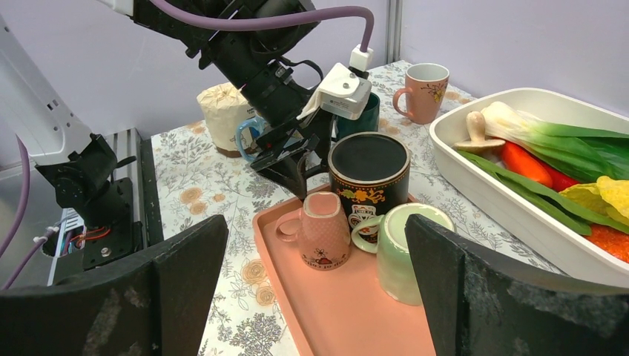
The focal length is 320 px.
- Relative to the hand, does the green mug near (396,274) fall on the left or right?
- right
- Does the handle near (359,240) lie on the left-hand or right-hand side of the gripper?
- right
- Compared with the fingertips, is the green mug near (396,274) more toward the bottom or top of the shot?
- bottom
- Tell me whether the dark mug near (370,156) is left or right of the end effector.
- right
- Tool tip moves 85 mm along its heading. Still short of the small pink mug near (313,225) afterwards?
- yes
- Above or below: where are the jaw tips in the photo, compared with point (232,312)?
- above
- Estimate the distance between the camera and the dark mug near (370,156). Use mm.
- 403 mm
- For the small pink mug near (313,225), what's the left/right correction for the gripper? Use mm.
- left: 4 mm
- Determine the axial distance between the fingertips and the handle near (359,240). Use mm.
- 127 mm
